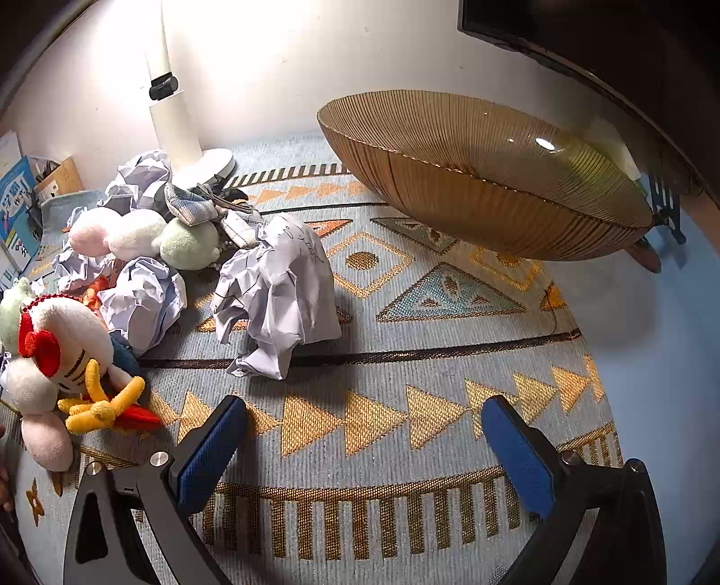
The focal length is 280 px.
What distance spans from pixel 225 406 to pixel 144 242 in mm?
123

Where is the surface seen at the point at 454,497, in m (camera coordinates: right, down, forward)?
(0.036, 0.070, 0.089)

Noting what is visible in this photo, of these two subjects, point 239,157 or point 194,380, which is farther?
point 239,157

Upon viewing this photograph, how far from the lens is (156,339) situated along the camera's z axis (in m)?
0.13

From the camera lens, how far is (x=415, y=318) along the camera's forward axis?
14.2 centimetres

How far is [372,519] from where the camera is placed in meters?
0.09

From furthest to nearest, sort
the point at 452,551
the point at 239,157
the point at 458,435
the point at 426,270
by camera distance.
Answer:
1. the point at 239,157
2. the point at 426,270
3. the point at 458,435
4. the point at 452,551

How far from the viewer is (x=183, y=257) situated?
0.15 meters

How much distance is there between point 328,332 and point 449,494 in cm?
8.2

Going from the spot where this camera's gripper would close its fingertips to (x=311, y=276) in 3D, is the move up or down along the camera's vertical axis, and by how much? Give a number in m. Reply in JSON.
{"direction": "up", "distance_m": 0.052}

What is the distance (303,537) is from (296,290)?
9.5 centimetres

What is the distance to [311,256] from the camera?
109mm

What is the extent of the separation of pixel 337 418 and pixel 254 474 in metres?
0.04

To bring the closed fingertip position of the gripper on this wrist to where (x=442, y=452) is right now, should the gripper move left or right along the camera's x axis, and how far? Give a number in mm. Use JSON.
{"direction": "right", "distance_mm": 31}

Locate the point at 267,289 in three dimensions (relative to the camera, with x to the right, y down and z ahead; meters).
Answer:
(-0.035, -0.010, 0.101)

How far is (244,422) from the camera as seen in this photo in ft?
0.34

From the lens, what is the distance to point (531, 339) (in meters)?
0.13

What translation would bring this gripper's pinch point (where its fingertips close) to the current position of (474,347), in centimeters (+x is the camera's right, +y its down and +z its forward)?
(5.4, -2.2, 0.0)

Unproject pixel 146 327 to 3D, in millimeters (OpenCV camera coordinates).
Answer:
(-115, 6, 117)

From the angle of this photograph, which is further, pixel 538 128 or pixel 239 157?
pixel 239 157

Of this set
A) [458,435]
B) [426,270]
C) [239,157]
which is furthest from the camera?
[239,157]

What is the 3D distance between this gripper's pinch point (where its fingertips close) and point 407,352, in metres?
0.03

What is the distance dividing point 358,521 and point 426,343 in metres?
0.09

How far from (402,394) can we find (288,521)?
72 millimetres

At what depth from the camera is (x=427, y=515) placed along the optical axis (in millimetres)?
85

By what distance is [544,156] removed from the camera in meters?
0.22

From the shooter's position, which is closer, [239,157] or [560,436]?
[560,436]
